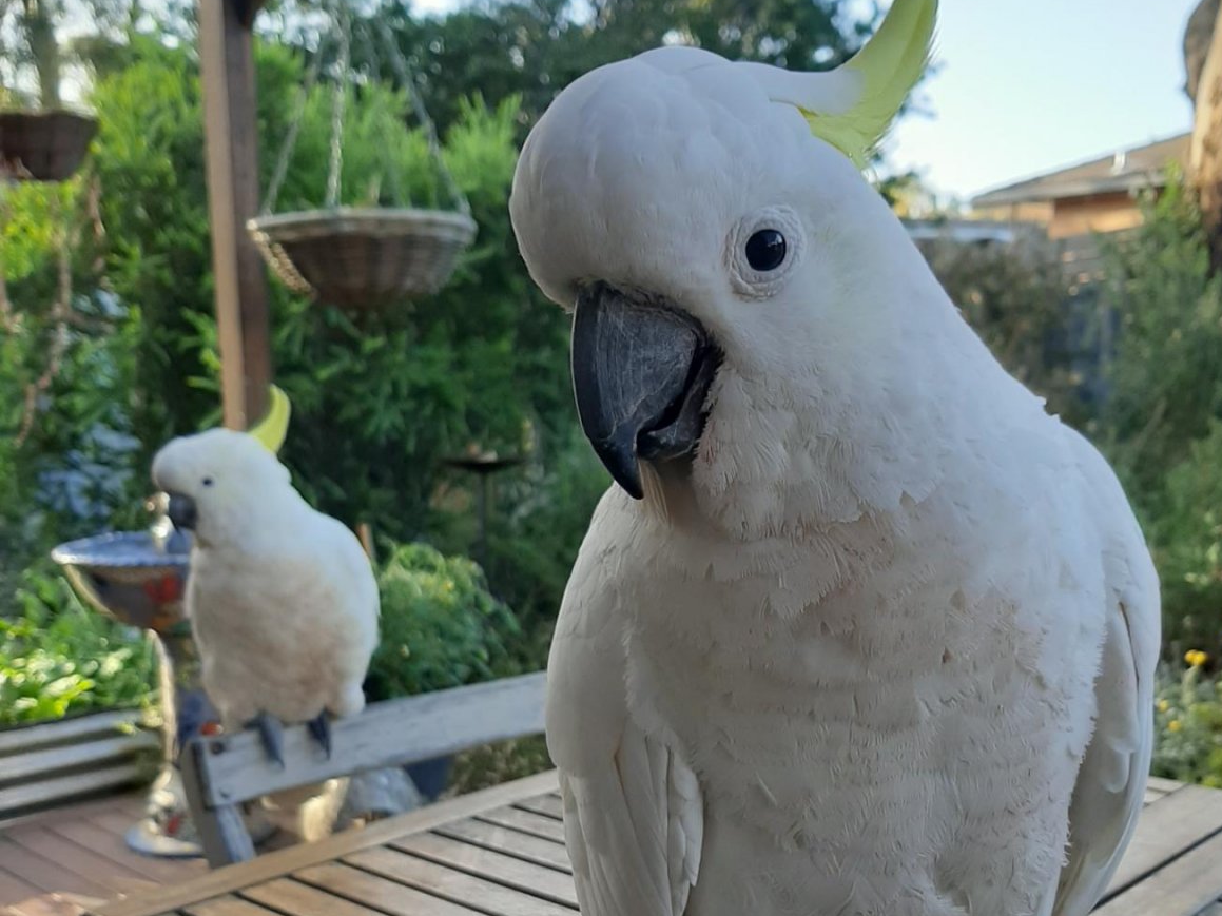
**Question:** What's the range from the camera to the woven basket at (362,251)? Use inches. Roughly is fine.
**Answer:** 122 inches or so.

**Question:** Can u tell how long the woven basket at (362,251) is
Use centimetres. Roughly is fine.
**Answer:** Looks like 33 centimetres.

